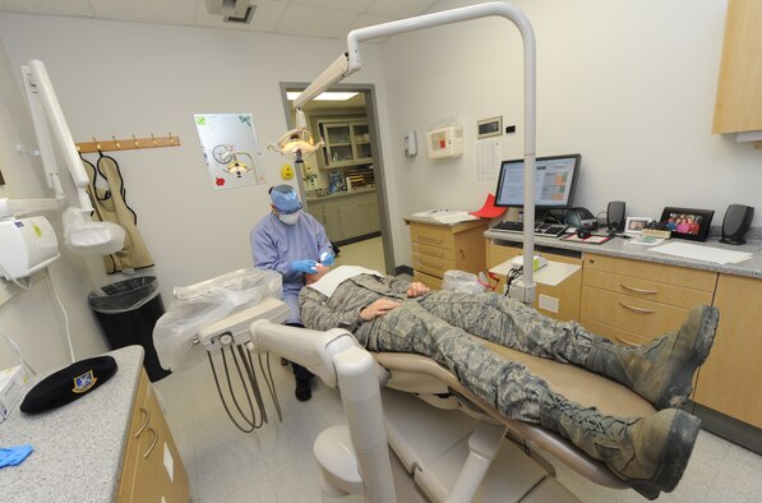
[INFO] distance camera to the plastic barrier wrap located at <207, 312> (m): 1.30
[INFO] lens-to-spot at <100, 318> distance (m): 2.14
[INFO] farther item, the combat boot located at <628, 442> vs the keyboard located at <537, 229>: keyboard
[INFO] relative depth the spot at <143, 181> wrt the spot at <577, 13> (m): 0.50
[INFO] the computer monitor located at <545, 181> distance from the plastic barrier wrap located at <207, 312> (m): 1.82
